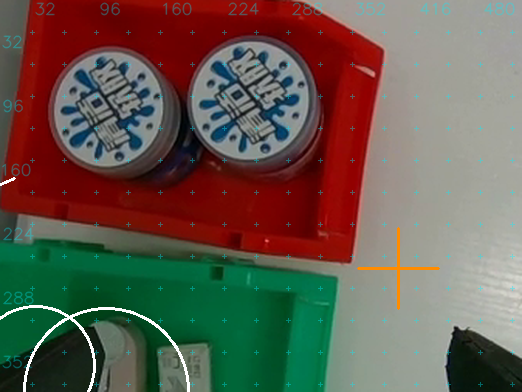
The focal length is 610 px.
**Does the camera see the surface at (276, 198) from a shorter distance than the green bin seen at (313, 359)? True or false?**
False.

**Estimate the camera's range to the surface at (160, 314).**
0.370m.

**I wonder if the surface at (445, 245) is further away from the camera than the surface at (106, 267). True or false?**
True.

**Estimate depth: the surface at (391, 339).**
0.346m.

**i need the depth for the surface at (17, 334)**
0.332m.

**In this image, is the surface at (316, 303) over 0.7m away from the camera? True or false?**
False.

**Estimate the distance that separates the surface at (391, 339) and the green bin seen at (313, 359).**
0.058m.

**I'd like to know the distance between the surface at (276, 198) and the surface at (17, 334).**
0.163m.

